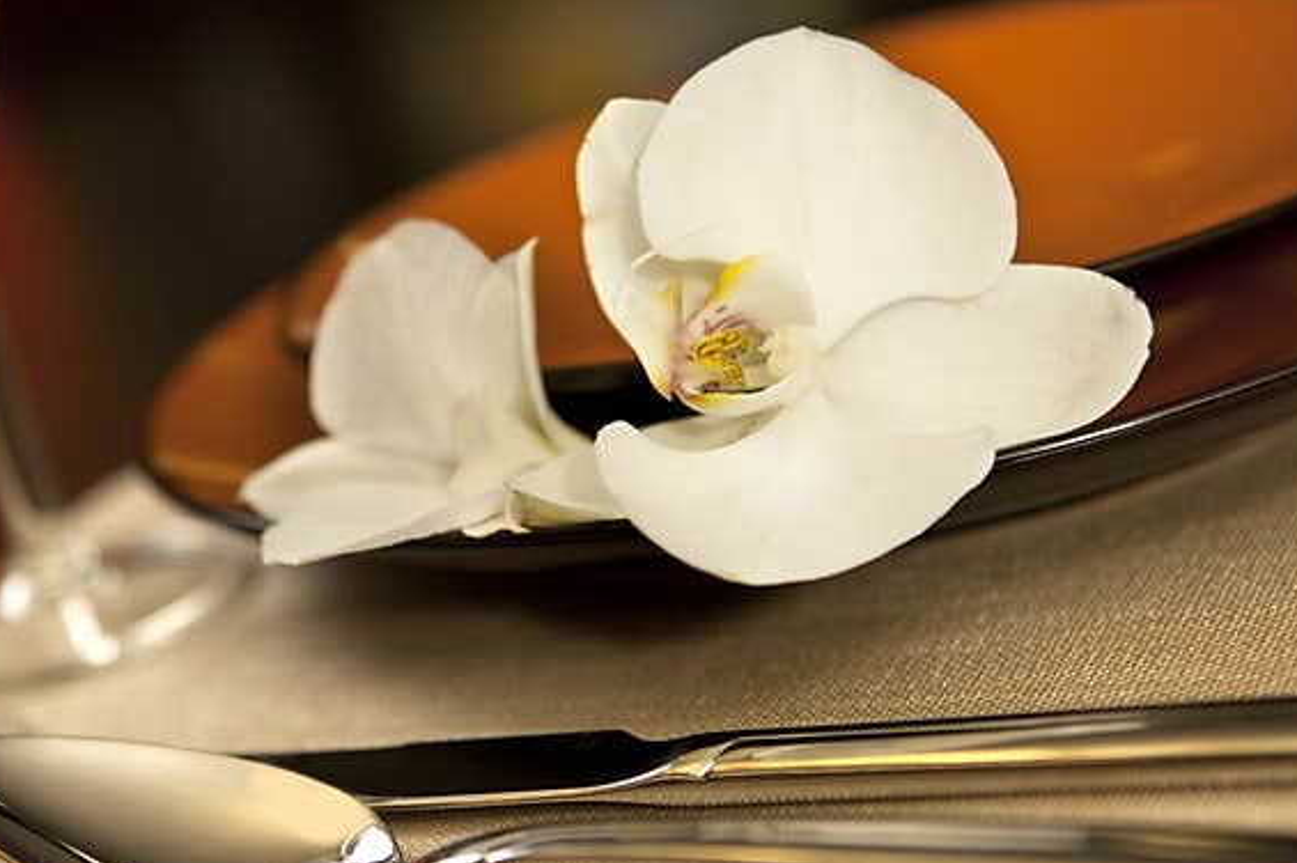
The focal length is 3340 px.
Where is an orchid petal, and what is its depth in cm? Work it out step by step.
Location: (788, 492)
Edges: (618, 496), (985, 473)
Span in the image = √((985 - 618)² + (496 - 473)²) = 368 px
Real span ≈ 4.9 cm
Depth = focal length × real span / span in the image = 3340 × 4.9 / 368 = 44.5 cm
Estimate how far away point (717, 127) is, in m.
0.47
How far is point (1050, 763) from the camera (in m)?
0.42
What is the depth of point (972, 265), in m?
0.47
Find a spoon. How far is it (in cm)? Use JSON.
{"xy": [347, 861], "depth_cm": 43.6}
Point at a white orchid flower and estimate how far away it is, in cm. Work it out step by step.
Location: (827, 308)
Edges: (680, 88), (951, 501)
Span in the image = √((951 - 680)² + (501 - 88)²) = 494 px
Real span ≈ 6.9 cm
Depth = focal length × real span / span in the image = 3340 × 6.9 / 494 = 46.7 cm
